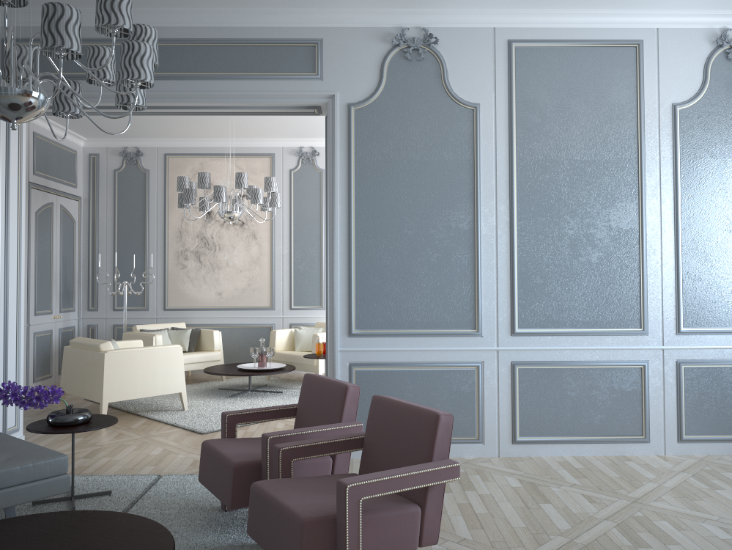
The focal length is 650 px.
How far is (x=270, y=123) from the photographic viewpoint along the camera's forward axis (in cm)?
684

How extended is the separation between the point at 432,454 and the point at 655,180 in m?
2.67

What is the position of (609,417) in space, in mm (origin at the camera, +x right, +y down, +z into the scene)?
(1500, 878, 4020)

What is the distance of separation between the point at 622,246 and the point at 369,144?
169cm

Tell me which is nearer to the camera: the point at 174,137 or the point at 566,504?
the point at 566,504

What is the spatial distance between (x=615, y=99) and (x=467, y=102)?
929 millimetres

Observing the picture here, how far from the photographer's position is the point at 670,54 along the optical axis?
159 inches

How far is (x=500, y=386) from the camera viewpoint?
4.01 meters

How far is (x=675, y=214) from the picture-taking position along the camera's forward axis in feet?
13.2

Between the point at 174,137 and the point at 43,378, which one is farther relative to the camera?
the point at 174,137

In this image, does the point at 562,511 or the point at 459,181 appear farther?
the point at 459,181

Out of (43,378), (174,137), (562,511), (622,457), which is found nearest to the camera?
(562,511)

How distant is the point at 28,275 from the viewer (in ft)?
20.9

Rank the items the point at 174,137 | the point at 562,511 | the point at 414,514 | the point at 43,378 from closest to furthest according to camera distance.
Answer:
the point at 414,514 < the point at 562,511 < the point at 43,378 < the point at 174,137

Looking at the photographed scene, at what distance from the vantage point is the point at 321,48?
4005 mm

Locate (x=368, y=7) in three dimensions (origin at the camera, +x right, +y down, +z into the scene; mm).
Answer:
(13, -1626, 3922)

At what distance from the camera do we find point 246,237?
763 centimetres

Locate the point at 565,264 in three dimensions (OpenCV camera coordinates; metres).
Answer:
(1.23, -0.07, 4.02)

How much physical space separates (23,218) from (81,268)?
3.50 meters

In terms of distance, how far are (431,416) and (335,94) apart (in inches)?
94.0

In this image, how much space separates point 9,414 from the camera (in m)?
4.11

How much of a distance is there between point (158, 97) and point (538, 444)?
125 inches

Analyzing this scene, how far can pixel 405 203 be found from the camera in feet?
13.2
